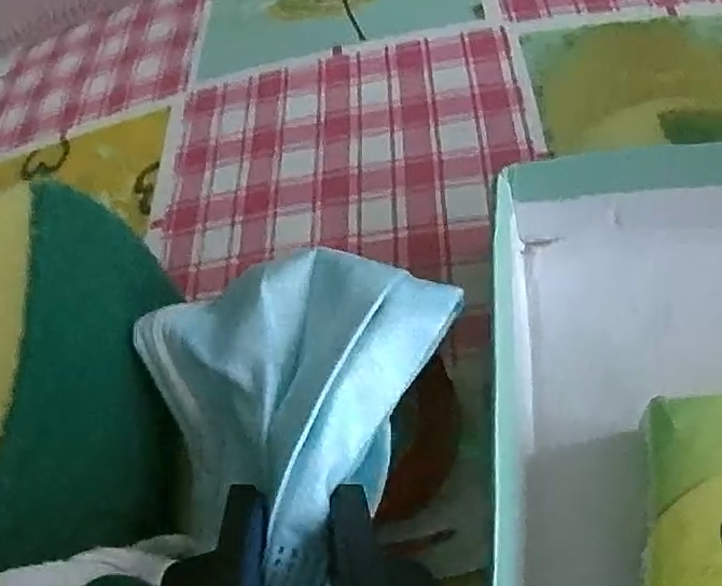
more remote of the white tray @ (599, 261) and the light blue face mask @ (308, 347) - the white tray
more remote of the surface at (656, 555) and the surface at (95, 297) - the surface at (95, 297)
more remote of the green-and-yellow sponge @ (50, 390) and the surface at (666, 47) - the surface at (666, 47)
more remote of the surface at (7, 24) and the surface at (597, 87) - the surface at (7, 24)
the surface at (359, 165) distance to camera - 204 mm
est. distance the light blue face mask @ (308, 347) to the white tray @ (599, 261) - 80 mm
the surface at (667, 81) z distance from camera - 188 mm
